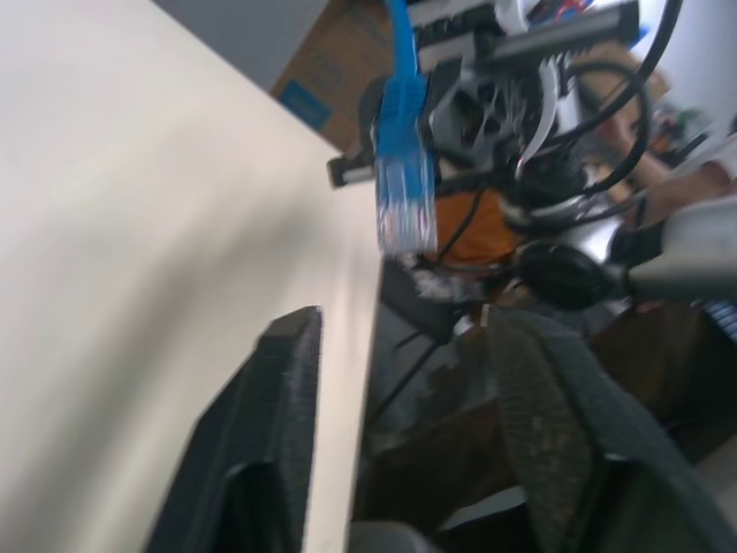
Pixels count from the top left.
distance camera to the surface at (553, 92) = 20 centimeters.
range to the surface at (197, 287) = 26 centimeters.
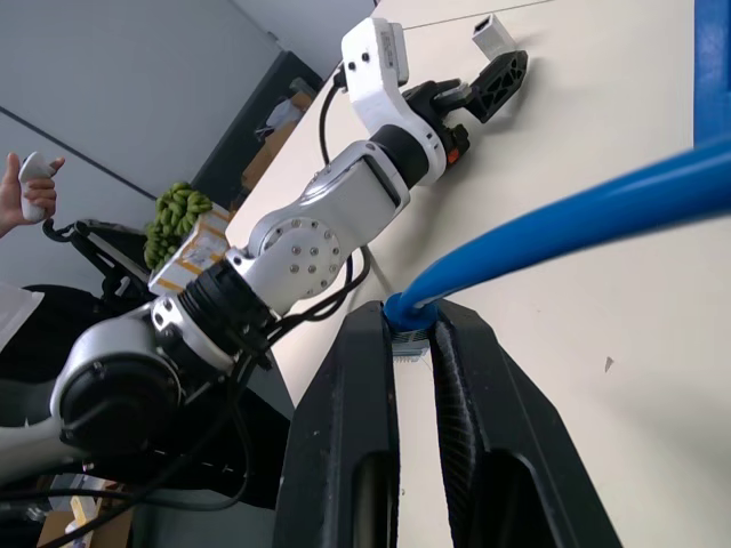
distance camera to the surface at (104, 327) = 28 centimeters.
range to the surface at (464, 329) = 8 centimeters.
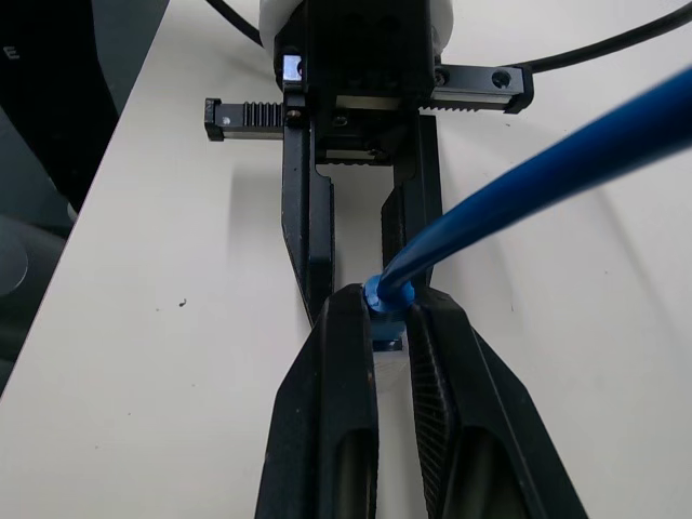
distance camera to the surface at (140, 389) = 13 centimeters.
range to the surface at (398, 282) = 7 centimeters.
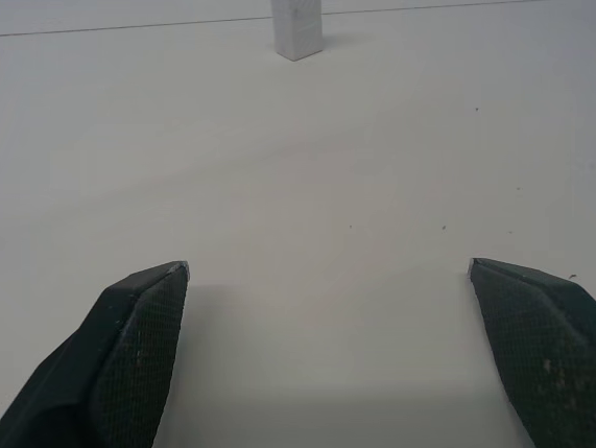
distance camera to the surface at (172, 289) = 9 centimeters.
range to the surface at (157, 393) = 8 centimeters.
